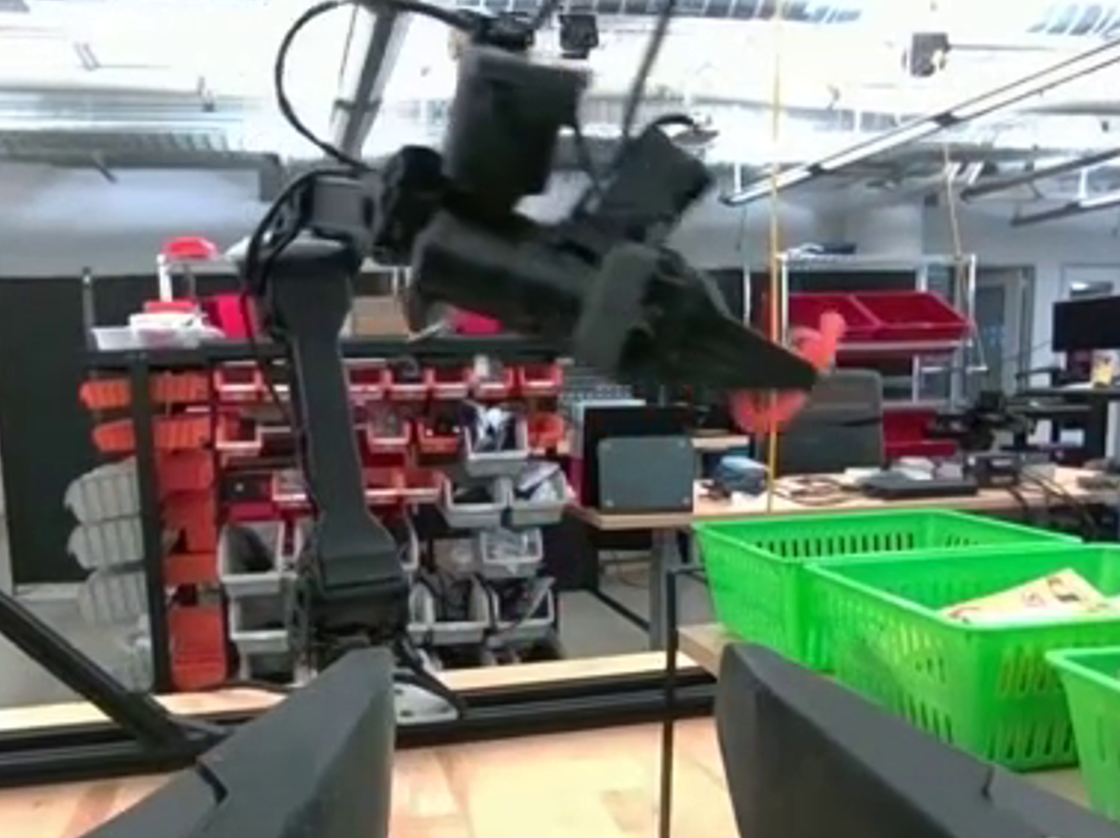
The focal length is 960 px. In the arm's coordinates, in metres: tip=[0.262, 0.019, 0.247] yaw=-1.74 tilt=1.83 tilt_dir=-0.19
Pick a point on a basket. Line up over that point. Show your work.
Basket: pixel (967, 679)
Going straight down, the gripper lands: below the image
Offset right in the image ≈ 0.154 m
Offset up in the image ≈ 0.206 m
Image right, in the arm's axes = (cos(yaw), sin(yaw)) = (cos(-1.74), sin(-1.74)) = (-0.168, -0.986)
Image up, in the arm's axes = (-sin(yaw), cos(yaw)) = (0.986, -0.168)
Move = offset right × image right + offset up × image up = 0.154 × (-0.168, -0.986) + 0.206 × (0.986, -0.168) = (0.177, -0.186) m
New position = tip + move = (0.262, 0.019) + (0.177, -0.186) = (0.439, -0.167) m
Length of the move = √(0.177² + (-0.186)²) = 0.257 m
Lined up before moving (within 0.02 m)? 0.257 ≥ 0.02, so no
